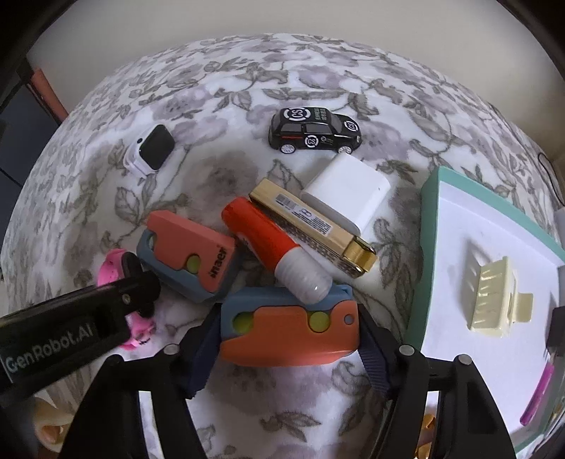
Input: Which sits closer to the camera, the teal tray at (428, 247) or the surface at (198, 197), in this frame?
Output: the teal tray at (428, 247)
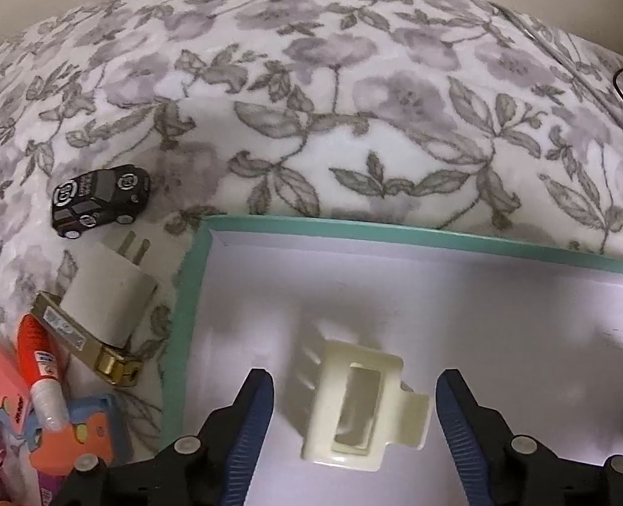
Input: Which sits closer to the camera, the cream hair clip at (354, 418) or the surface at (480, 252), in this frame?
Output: the cream hair clip at (354, 418)
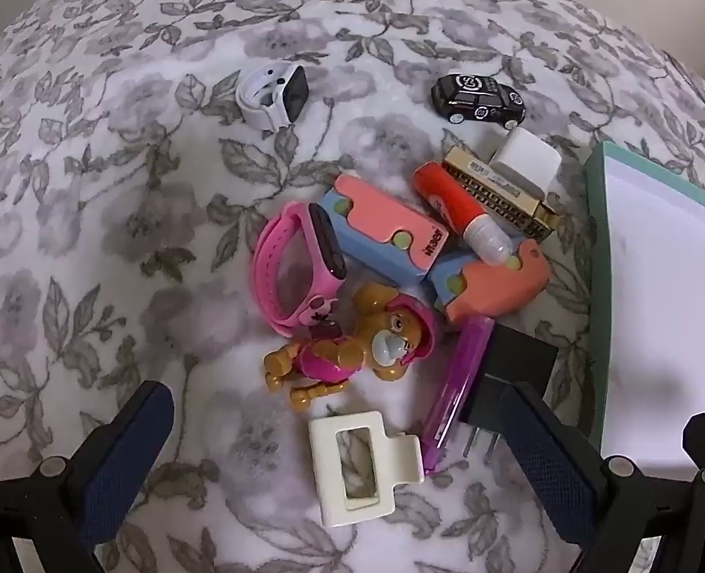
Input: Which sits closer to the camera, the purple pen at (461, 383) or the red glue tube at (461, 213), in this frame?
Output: the purple pen
